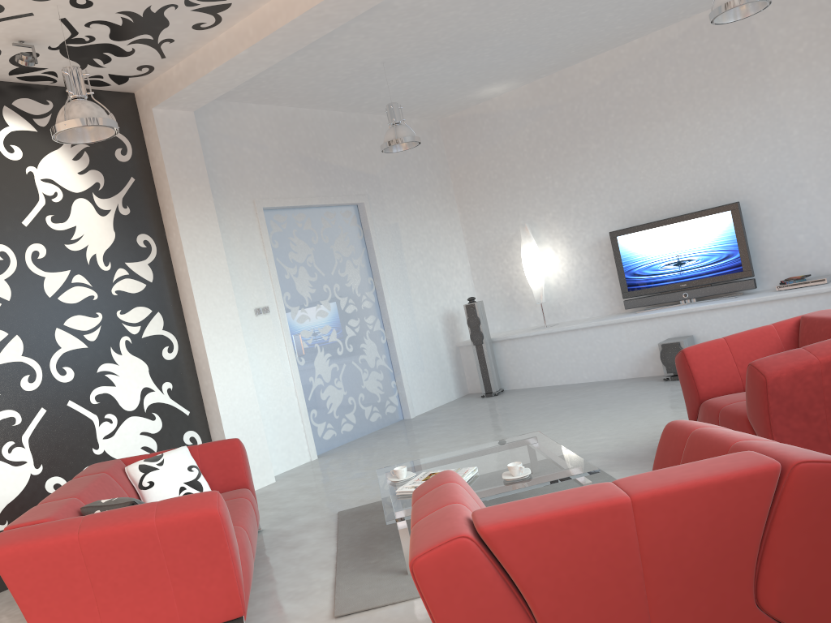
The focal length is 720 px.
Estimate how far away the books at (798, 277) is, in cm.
680.8
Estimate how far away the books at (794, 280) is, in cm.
684.4
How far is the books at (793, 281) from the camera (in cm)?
684.2
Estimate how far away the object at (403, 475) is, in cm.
424.4
